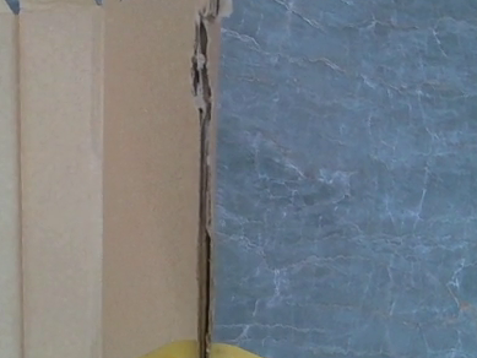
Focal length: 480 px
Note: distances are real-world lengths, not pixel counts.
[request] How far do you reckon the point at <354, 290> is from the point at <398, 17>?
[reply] About 8.5 inches
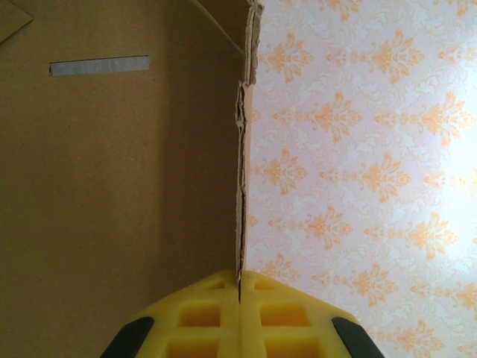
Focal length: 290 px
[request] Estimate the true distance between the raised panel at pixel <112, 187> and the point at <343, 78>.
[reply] About 11.9 inches
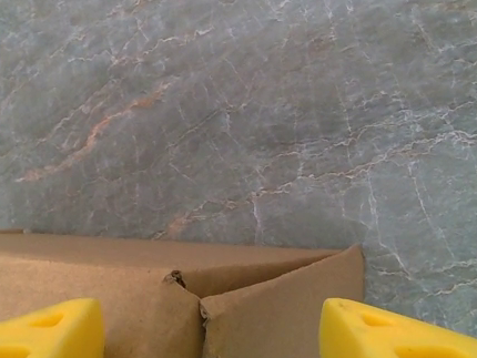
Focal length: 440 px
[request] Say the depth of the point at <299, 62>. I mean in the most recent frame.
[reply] About 10.7 inches
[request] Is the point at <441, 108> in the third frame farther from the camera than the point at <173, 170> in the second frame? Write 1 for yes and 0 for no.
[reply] 1
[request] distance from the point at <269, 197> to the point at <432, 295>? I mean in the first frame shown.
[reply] About 5.8 inches
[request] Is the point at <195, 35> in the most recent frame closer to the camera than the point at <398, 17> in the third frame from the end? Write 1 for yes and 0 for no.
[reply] 1
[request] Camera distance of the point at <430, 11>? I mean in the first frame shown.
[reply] About 15.7 inches
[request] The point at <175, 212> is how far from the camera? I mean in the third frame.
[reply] About 11.8 inches
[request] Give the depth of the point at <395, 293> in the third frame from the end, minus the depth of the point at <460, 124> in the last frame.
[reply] 5.5 inches
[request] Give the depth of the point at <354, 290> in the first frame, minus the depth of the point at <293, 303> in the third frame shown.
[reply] 8.2 inches
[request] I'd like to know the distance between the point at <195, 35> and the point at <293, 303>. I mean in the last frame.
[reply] About 8.9 inches
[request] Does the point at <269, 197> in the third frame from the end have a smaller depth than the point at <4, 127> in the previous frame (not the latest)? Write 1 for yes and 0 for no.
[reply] 0
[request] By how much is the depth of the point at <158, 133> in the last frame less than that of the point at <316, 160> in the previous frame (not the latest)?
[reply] 2.2 inches
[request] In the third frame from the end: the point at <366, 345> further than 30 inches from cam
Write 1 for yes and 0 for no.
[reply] 0
